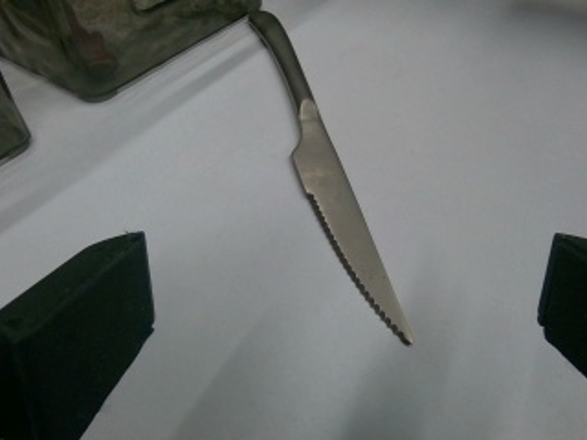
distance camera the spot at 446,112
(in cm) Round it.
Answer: 22
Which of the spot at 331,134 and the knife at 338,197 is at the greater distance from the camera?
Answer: spot at 331,134
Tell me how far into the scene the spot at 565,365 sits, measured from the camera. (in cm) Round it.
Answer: 13
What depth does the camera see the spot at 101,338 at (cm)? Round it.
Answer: 7
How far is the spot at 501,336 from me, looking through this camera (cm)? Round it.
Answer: 14
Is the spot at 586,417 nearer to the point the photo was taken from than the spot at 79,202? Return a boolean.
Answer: True
